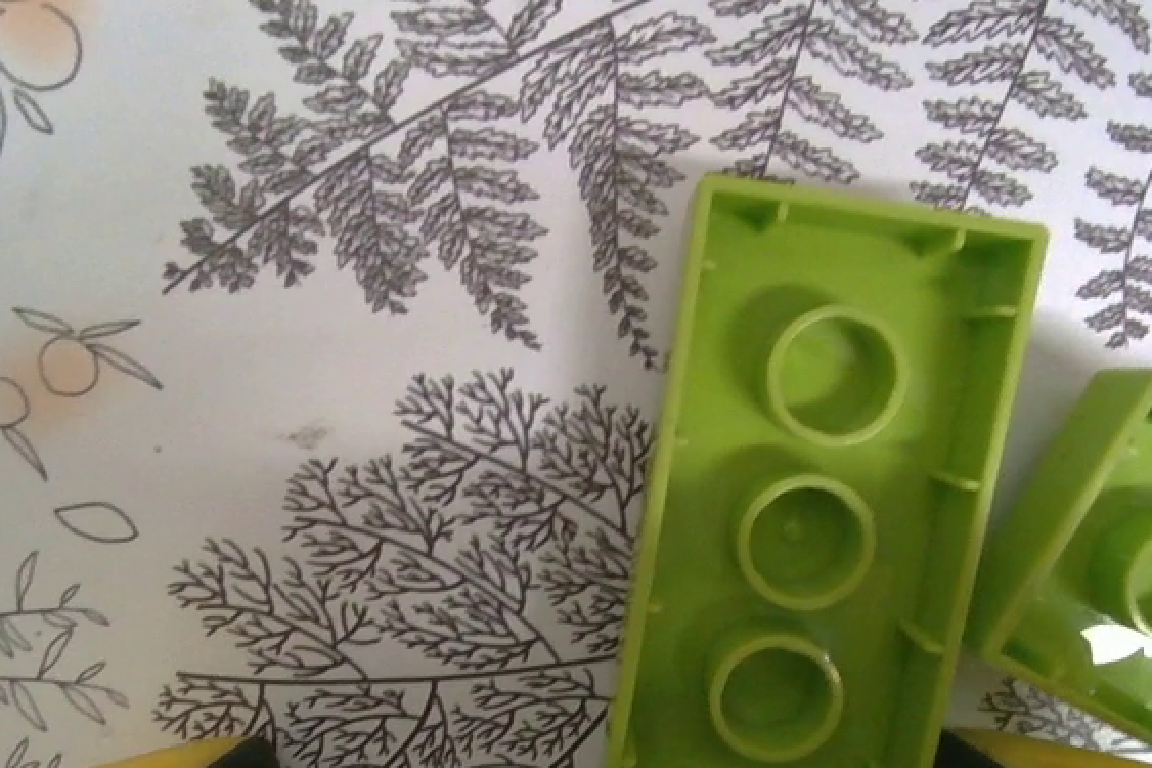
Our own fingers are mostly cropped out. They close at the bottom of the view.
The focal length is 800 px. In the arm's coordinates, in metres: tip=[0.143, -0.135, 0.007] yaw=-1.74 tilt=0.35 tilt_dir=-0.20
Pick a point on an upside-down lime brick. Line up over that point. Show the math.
Upside-down lime brick: pixel (825, 519)
Going straight down, the gripper lands at: (601, 762)
Gap right in the image ≈ 0.023 m
Gap up in the image ≈ 0.030 m
Image right, in the arm's axes = (cos(yaw), sin(yaw)) = (cos(-1.74), sin(-1.74)) = (-0.168, -0.986)
Image up, in the arm's axes = (-sin(yaw), cos(yaw)) = (0.986, -0.168)
Move = gap right × image right + gap up × image up = 0.023 × (-0.168, -0.986) + 0.030 × (0.986, -0.168) = (0.026, -0.028) m
Goal = tip + move = (0.143, -0.135) + (0.026, -0.028) = (0.169, -0.163) m
Distance to move = √(0.026² + (-0.028)²) = 0.038 m
Lined up before moving (within 0.02 m)? 0.038 ≥ 0.02, so no
